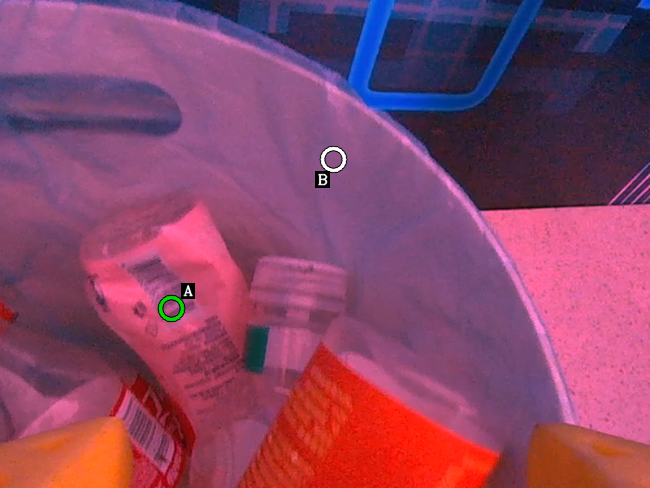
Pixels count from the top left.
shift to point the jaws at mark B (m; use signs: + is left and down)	-0.002, -0.023
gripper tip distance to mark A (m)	0.134
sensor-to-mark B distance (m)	0.183
